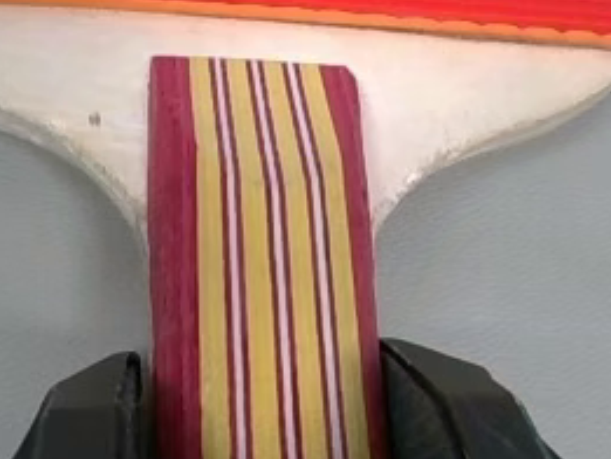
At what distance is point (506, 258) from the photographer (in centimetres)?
12.8

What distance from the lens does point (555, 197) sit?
0.134 m

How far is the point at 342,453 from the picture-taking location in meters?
0.085

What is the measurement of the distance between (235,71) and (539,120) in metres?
0.040

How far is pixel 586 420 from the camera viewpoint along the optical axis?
119mm

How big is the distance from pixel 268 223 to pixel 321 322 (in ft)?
0.038

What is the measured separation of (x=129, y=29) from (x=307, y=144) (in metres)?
0.026

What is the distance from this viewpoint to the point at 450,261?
12.6cm

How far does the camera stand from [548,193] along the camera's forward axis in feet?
0.441

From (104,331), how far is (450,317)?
44mm

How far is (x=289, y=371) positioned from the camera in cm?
8.8

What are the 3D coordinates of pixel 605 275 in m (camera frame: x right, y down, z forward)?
(0.039, 0.006, 0.130)

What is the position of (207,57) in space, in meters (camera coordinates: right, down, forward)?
(-0.011, -0.020, 0.107)

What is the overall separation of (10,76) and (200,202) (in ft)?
0.093

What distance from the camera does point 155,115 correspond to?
0.101 meters

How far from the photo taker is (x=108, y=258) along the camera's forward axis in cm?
11.4

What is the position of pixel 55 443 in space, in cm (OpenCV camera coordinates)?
(-1.9, 1.6, 6.9)
